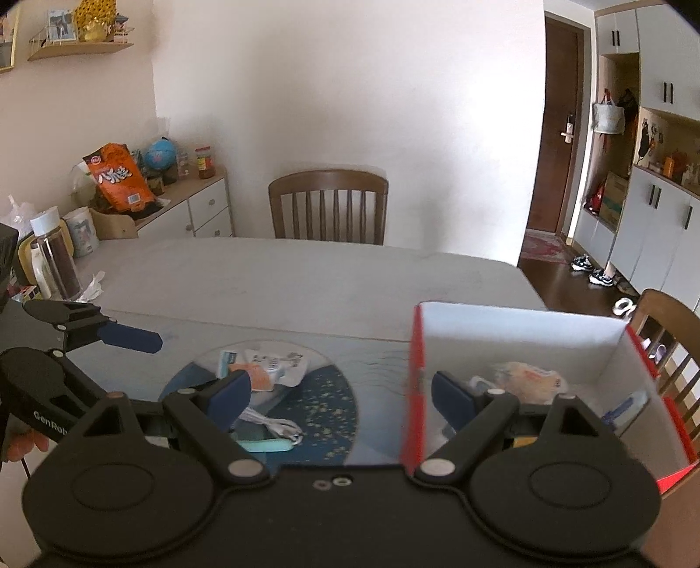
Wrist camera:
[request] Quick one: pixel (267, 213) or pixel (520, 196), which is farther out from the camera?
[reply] pixel (267, 213)
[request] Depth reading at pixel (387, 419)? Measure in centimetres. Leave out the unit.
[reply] 33.8
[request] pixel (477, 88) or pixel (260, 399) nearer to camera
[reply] pixel (260, 399)
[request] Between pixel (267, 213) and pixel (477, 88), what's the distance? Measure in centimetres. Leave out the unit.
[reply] 101.9
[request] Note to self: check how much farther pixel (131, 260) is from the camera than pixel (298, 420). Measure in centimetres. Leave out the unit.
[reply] 33.3
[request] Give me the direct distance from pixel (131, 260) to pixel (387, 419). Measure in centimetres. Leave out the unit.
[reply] 69.5
